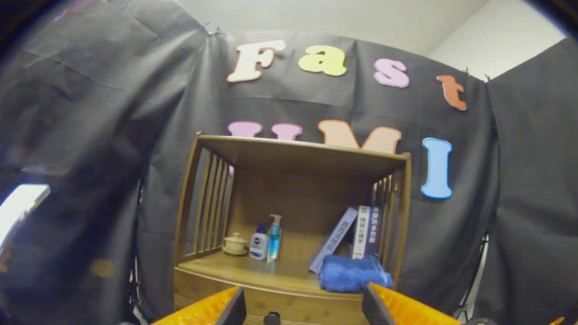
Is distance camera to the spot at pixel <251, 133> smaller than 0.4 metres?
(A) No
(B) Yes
A
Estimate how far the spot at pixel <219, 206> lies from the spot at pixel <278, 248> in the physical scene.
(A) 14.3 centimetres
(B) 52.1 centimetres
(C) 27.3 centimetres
C
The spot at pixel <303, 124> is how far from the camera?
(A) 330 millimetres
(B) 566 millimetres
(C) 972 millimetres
C
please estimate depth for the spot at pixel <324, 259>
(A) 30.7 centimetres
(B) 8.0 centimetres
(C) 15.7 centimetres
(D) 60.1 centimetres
D
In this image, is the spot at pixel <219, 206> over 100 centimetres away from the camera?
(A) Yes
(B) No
B
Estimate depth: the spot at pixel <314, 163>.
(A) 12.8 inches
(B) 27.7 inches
B
